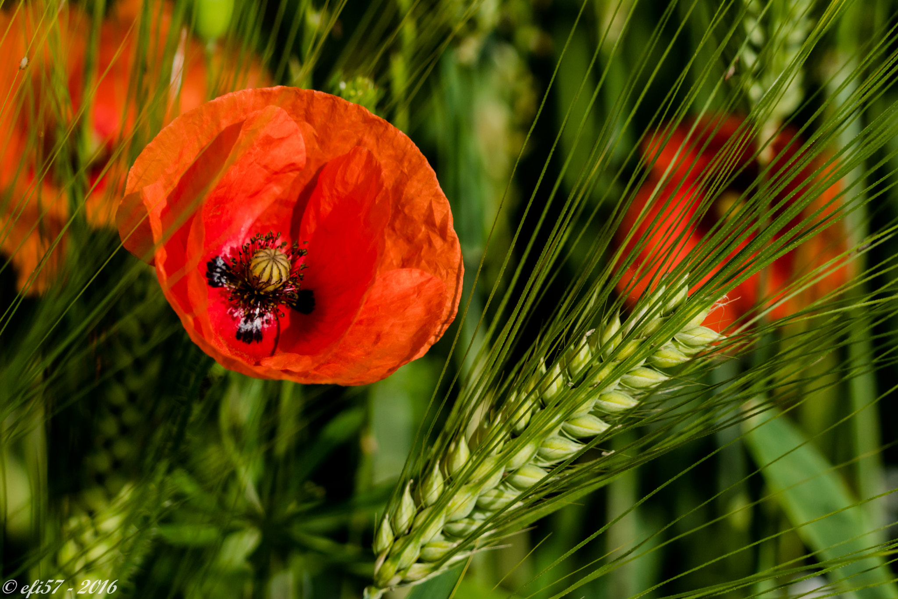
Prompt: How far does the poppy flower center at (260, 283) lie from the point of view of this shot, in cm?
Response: It's 18.0 centimeters away.

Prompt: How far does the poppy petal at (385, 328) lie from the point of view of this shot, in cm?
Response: It's 15.4 centimeters away.

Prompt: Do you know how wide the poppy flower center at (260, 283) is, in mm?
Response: About 23 millimeters, judging by the image.

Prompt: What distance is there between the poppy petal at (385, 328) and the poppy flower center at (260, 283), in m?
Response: Just about 0.039 meters.

